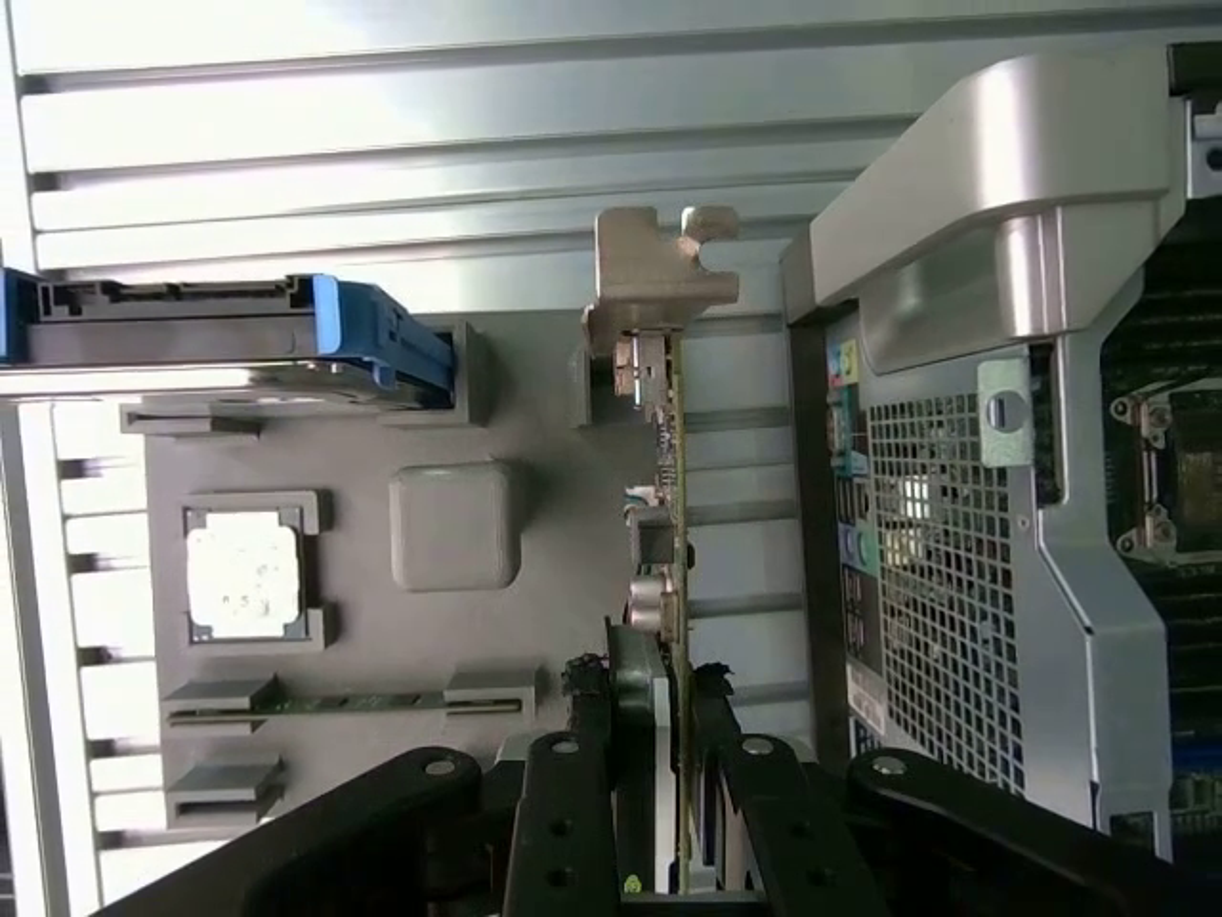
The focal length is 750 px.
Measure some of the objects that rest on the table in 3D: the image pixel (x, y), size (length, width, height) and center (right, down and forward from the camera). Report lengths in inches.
- silver computer case: [965, 293]; [7.1, 1.9, 6.6]; [4.1, 0.3, 9.3] in

